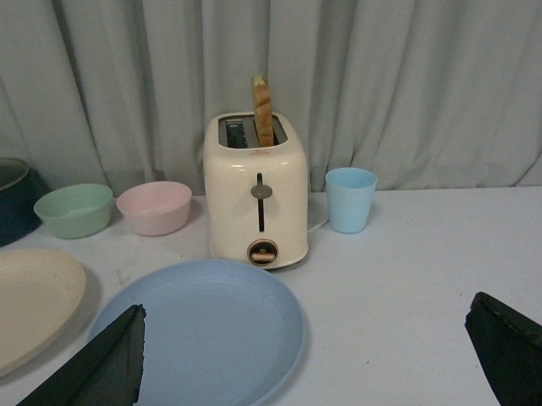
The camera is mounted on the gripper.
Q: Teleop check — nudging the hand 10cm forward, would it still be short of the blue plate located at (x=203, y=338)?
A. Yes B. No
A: A
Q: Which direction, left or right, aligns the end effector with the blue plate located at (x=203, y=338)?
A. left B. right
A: A
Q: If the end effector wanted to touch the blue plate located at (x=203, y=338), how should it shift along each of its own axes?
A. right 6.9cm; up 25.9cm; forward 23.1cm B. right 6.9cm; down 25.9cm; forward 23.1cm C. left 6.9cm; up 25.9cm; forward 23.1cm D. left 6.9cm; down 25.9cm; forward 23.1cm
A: D
